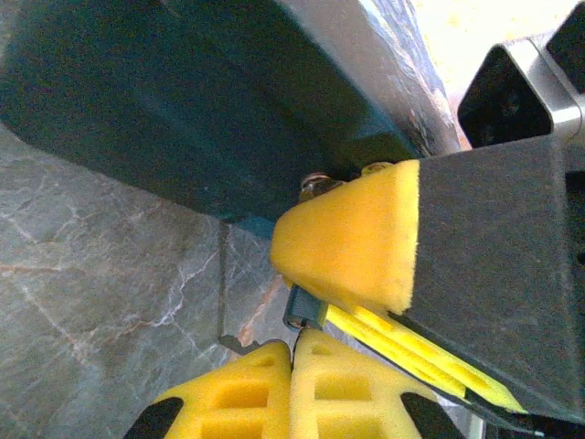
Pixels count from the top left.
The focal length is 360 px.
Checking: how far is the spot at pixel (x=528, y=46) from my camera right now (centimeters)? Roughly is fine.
12 cm
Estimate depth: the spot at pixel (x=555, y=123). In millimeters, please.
114 mm
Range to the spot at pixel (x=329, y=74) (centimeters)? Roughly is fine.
7 cm
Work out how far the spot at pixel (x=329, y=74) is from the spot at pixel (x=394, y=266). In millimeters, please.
40 mm
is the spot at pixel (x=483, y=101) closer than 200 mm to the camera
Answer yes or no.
Yes
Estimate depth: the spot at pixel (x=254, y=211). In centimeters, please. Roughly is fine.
13 cm
